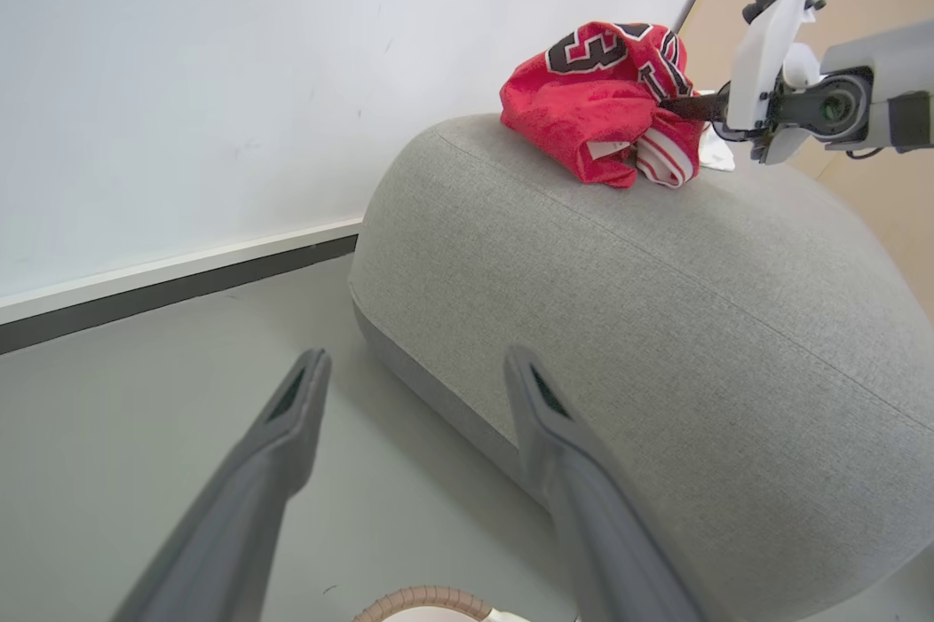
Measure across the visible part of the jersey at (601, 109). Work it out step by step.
Actual size ≈ 12.3 cm
Opposite edges: (601, 22), (601, 181)
Size in pixels = 181 - 22 = 159 px
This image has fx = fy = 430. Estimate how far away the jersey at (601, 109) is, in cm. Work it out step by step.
Distance from the camera = focal length × actual size / size in pixels = 430 × 12.3 / 159 = 33.3 cm
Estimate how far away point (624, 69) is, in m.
0.350
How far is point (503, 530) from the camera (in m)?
0.486
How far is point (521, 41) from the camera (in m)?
0.797
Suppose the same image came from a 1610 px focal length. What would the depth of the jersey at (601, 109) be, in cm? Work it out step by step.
Distance from the camera = focal length × actual size / size in pixels = 1610 × 12.3 / 159 = 124.5 cm
